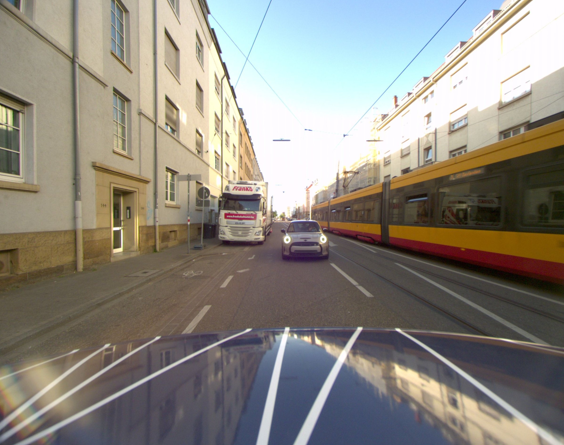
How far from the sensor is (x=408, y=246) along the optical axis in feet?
26.4

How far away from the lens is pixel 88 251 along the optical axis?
6.10m

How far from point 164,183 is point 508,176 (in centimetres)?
1172

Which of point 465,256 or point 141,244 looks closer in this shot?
point 465,256

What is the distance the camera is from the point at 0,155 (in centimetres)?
469

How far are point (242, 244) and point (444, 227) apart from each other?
34.3ft

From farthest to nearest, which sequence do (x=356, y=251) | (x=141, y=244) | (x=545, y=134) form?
(x=356, y=251)
(x=141, y=244)
(x=545, y=134)

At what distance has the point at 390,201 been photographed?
9.59 m

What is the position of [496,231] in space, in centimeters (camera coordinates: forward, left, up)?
(480, -493, -21)

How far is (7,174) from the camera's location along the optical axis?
186 inches

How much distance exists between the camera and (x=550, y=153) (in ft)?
12.6

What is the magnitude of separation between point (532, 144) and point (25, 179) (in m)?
10.4

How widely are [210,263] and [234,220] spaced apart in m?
3.76

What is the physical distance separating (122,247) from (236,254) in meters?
4.23

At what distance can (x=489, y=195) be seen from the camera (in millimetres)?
7434

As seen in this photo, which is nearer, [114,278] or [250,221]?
[114,278]

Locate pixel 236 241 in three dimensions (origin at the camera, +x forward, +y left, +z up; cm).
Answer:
(1150, 239, -100)

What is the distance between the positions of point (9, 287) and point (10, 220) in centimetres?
132

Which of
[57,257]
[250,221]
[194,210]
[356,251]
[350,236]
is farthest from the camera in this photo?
[350,236]

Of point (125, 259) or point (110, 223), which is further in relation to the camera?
point (125, 259)

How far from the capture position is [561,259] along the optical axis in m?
3.65

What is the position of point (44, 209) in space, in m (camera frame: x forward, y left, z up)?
(5.03, 5.37, 0.30)

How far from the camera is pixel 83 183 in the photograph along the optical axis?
595 centimetres
